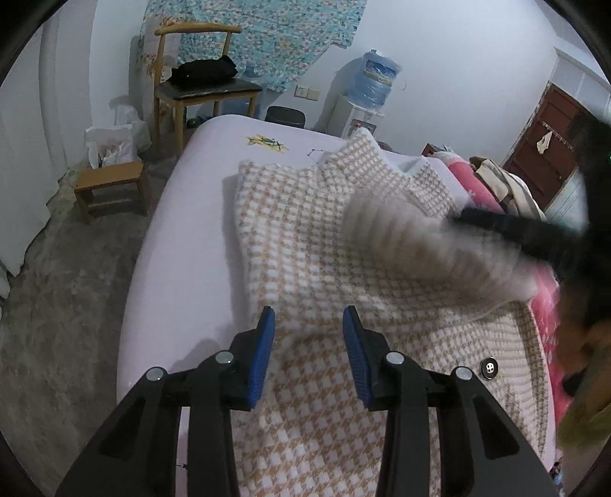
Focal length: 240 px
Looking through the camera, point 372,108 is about 127.0 cm away.
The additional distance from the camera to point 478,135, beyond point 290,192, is 130.4 cm.
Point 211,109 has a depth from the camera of 122.6 cm.
